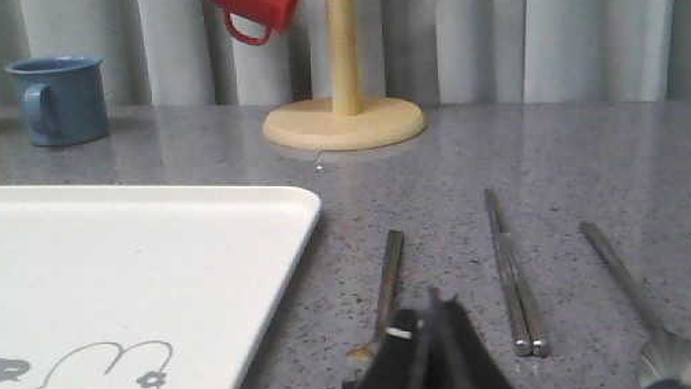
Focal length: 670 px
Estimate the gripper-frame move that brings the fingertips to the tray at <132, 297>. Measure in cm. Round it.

left 15 / down 11 / forward 20

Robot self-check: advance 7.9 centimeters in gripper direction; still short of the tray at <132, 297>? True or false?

true

